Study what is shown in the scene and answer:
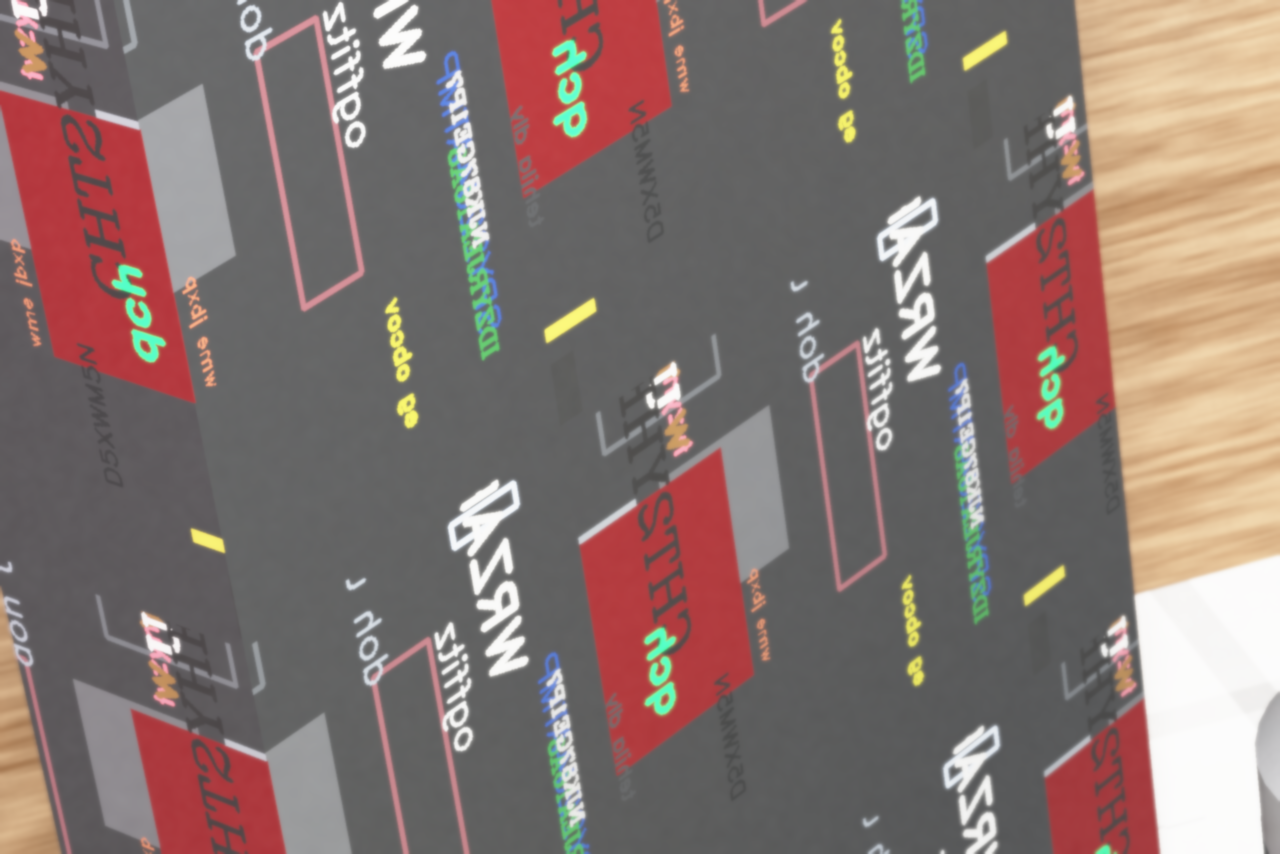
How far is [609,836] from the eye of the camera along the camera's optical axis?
2.482ft

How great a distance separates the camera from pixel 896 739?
2.646 feet

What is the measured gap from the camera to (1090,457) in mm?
829

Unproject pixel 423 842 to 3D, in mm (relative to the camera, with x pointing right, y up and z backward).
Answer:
(-31, -59, -724)

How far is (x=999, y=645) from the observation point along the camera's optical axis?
0.822m

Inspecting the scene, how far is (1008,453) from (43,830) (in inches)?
14.72

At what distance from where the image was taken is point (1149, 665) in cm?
97.2

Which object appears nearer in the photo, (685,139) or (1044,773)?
(685,139)

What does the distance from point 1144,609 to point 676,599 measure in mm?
252

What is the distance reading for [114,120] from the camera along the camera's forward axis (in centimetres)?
65.1

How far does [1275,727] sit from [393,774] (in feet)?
0.455

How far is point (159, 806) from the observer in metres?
0.719

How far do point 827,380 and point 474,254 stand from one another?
87mm

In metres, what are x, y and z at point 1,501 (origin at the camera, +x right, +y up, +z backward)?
(-0.089, -0.010, -0.710)

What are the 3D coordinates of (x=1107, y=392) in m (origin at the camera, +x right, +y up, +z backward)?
(0.076, 0.006, -0.828)

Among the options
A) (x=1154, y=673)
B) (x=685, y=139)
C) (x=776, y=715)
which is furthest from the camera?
(x=1154, y=673)

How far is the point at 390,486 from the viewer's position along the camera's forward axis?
701mm

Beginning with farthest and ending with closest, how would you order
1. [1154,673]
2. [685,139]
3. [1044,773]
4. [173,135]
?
[1154,673]
[1044,773]
[685,139]
[173,135]

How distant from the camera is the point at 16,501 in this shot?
0.708 m

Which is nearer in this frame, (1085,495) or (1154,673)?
(1085,495)

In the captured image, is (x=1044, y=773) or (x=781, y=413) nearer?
(x=781, y=413)

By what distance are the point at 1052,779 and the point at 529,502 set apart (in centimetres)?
15.3

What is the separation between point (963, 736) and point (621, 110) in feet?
0.488
